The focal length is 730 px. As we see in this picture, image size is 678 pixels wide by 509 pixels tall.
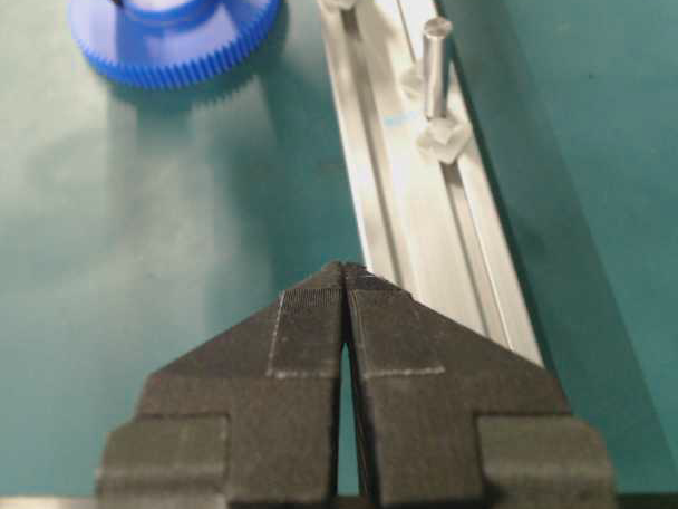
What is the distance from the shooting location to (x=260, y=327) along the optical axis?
4.44 inches

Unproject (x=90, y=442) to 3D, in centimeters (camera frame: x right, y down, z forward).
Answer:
(-10.3, 7.8, 29.9)

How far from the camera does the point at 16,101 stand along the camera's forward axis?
39.7 centimetres

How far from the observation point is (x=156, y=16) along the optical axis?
0.386 meters

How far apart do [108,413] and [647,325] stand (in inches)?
8.93

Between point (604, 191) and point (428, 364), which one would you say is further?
point (604, 191)

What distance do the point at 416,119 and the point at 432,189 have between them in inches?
1.41

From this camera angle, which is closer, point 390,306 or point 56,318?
point 390,306

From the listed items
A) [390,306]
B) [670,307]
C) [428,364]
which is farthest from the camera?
[670,307]

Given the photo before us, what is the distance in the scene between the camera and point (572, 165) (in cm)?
33.9

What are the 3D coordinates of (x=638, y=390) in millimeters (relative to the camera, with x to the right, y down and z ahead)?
(118, 53, 285)

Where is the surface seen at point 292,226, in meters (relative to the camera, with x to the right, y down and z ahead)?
(-0.022, -0.013, 0.339)

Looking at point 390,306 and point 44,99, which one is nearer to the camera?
point 390,306

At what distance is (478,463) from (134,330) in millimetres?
266

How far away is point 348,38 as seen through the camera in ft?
1.207

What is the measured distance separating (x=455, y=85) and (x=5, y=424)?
25.2 cm

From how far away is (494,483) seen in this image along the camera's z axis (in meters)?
0.077

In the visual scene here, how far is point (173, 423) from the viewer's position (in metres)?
0.082

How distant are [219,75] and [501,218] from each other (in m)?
0.170

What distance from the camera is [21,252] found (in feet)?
1.142

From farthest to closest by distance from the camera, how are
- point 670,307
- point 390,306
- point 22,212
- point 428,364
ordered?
point 22,212 → point 670,307 → point 390,306 → point 428,364

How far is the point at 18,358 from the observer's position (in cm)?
32.1

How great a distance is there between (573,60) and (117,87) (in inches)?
9.45
